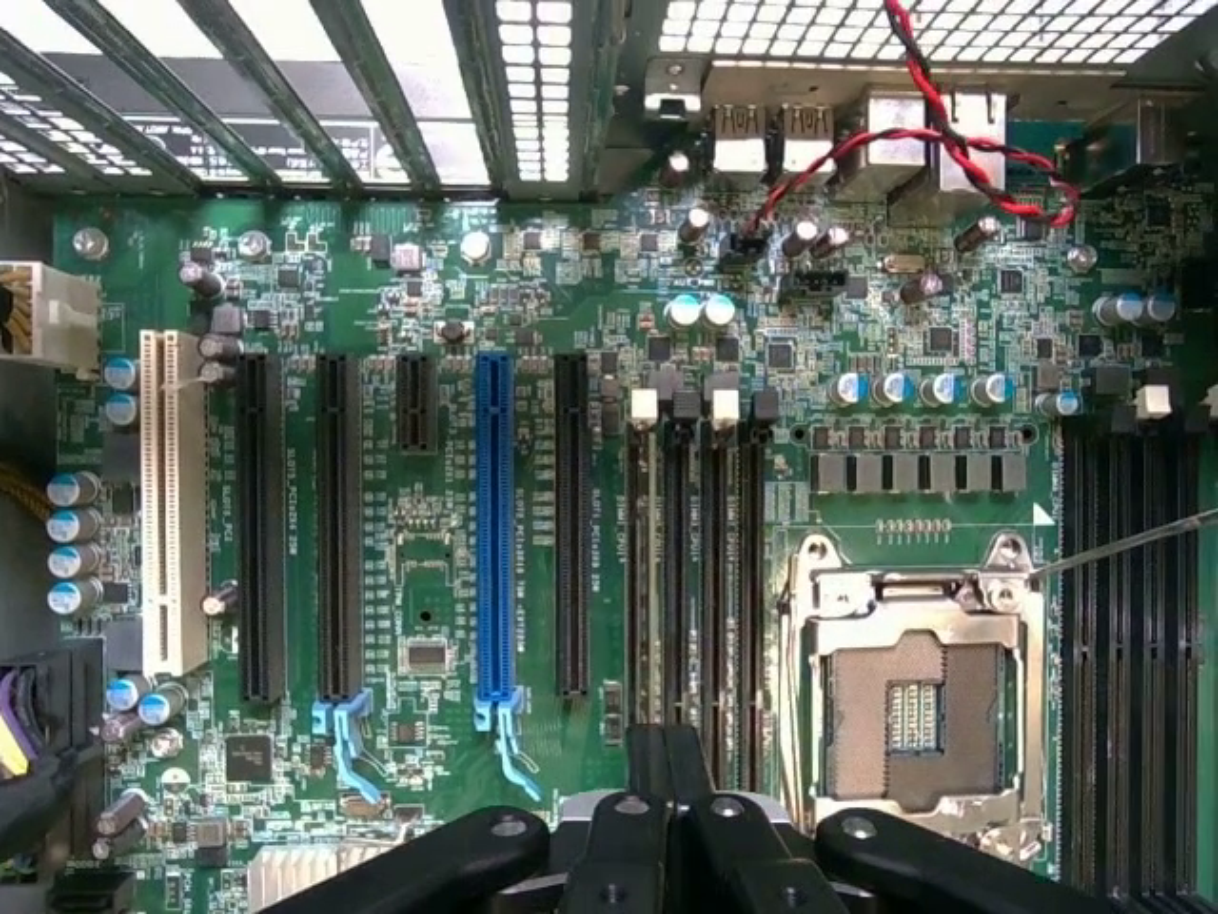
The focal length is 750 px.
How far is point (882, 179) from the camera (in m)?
0.19
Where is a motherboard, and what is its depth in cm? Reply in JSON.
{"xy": [484, 486], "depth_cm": 19.6}
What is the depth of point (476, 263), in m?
0.20
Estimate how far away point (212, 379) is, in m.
0.19
